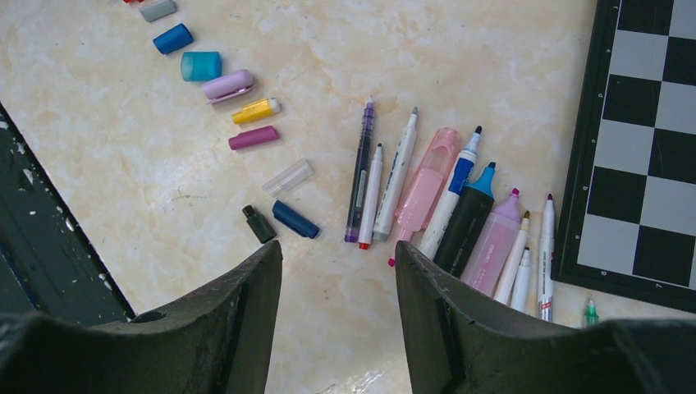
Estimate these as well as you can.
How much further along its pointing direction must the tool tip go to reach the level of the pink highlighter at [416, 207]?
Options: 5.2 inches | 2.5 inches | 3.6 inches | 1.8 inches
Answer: 3.6 inches
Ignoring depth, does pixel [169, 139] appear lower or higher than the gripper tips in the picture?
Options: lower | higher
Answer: higher
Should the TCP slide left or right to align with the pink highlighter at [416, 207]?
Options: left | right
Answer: right
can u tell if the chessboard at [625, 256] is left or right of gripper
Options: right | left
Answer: right
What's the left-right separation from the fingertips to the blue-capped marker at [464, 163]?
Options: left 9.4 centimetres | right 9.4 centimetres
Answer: right 9.4 centimetres
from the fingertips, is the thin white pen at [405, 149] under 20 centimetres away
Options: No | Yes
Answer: Yes
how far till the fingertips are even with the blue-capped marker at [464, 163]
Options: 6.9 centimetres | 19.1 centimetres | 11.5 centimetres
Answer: 11.5 centimetres
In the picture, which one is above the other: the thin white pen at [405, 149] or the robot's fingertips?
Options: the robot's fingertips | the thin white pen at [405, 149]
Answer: the thin white pen at [405, 149]
